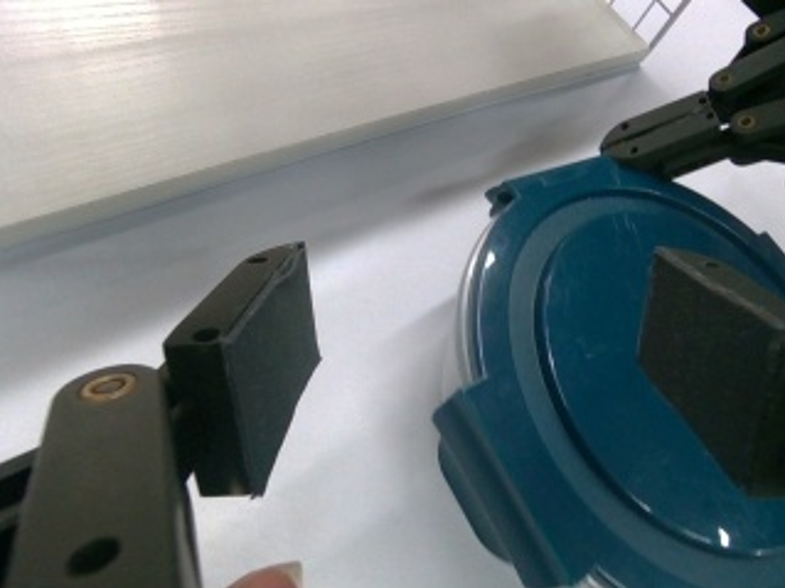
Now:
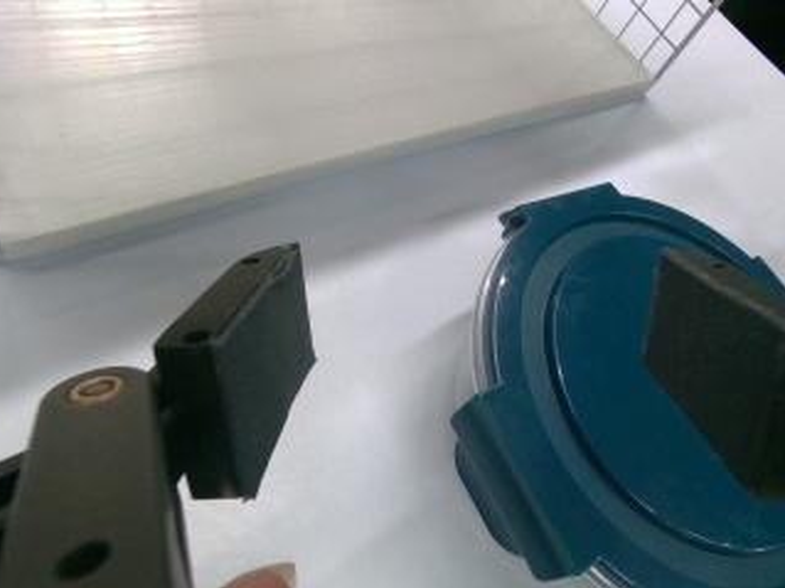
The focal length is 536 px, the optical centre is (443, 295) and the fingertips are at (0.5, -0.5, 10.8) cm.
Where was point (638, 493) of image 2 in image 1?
[634, 490]
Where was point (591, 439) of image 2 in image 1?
[584, 433]
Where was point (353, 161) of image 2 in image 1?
[329, 141]
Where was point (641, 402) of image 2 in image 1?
[640, 390]
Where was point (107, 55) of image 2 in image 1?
[48, 30]
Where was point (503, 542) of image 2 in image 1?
[489, 545]
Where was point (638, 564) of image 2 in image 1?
[635, 570]
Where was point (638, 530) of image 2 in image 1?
[634, 531]
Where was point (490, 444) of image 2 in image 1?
[475, 443]
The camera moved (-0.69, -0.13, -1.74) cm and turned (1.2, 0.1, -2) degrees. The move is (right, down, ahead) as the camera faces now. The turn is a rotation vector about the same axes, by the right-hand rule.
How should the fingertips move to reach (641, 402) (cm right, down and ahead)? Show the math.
Match in image 1: (640, 390)
Lens distortion: small
With the camera's turn undone = (640, 390) rotated by (-1.2, -0.1, 2) degrees = (636, 408)
Shift in y = 408 - 402 = 6 px, too small to triangulate
Estimated depth ≈ 16.0 cm
Right of the camera = (x - centre x) × depth / focal length = (641 - 443) × 16.0 / 536 = 5.9 cm
Down from the camera = (y - centre y) × depth / focal length = (402 - 295) × 16.0 / 536 = 3.2 cm
Offset = (right, down, depth) - fingertips = (5.9, 3.2, 16.0) - (0.5, -0.5, 10.8) = (5.4, 3.7, 5.2) cm
Would closing now pinch that exact spot? no
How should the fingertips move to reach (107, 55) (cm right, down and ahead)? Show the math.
Match in image 1: (48, 30)
Lens distortion: small
With the camera's turn undone = (48, 30) rotated by (-1.2, -0.1, 2) degrees = (60, 30)
Shift in x = 60 - 107 = -47 px
Pixels from centre = 60 - 443 = -383 px
Depth = (focal length × move right - pixels from centre × move ahead) / shift = (536 × (-0.69) - (-383) × (-1.74)) / (-47) = (-369.84 - 666.42) / (-47) = -1036.26 / (-47) = 22.0 cm
Right of the camera ≈ -13.9 cm
Down from the camera ≈ -10.0 cm
Offset = (right, down, depth) - fingertips = (-13.9, -10.0, 22.0) - (0.5, -0.5, 10.8) = (-14.4, -9.5, 11.2) cm
Would closing now pinch that exact spot? no
